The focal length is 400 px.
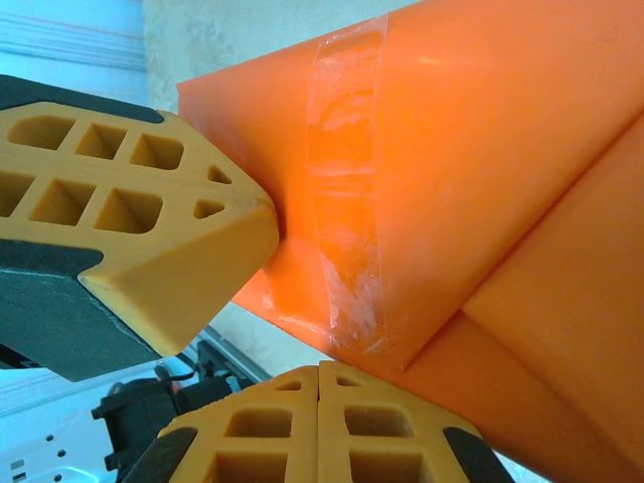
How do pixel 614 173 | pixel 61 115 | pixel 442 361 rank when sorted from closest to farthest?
pixel 614 173 < pixel 442 361 < pixel 61 115

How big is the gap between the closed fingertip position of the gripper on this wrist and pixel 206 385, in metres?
0.403

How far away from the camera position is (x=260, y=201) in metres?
0.087

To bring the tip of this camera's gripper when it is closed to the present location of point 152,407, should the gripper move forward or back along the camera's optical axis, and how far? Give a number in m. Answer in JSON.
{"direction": "forward", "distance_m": 0.297}

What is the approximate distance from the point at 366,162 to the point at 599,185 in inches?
1.36

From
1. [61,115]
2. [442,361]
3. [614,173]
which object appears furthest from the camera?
[61,115]

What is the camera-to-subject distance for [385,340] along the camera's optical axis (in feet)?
0.238

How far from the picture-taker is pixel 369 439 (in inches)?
2.42

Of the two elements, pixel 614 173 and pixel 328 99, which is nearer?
pixel 614 173

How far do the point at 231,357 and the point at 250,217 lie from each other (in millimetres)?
426

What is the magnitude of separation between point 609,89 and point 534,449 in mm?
47

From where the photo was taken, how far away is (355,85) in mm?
68

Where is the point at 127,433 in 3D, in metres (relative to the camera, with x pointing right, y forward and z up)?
(-0.180, 0.367, -0.181)

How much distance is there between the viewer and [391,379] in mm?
75

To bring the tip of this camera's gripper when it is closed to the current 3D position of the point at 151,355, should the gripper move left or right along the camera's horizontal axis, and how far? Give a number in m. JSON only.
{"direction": "left", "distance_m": 0.039}

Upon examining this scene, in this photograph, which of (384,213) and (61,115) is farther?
(61,115)

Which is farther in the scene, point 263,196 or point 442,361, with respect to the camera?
point 263,196

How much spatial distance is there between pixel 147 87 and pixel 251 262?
2.114 ft

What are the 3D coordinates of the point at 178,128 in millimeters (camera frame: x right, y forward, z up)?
(-34, 96, 27)

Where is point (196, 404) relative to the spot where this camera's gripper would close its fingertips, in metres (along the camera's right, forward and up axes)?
(-0.133, 0.330, -0.143)

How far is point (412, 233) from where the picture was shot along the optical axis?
6.3cm

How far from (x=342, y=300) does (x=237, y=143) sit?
5.1cm

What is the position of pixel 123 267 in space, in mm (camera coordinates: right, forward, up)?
(-34, 69, -5)

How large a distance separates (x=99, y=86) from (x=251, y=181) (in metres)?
0.627

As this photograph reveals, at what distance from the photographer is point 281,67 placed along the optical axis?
8.6 cm

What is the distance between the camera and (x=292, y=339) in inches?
14.75

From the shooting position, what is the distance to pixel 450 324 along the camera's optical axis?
6.1cm
